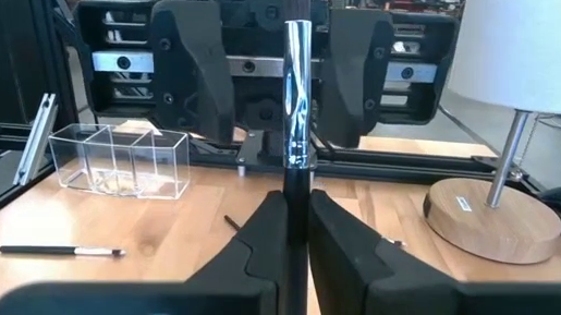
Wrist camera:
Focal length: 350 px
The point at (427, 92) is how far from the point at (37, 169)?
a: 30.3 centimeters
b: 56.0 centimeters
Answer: b
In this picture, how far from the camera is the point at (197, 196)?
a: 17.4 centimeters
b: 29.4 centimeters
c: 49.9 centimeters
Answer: c
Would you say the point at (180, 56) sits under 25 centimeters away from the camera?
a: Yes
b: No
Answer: a
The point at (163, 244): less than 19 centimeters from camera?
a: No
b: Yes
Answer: a
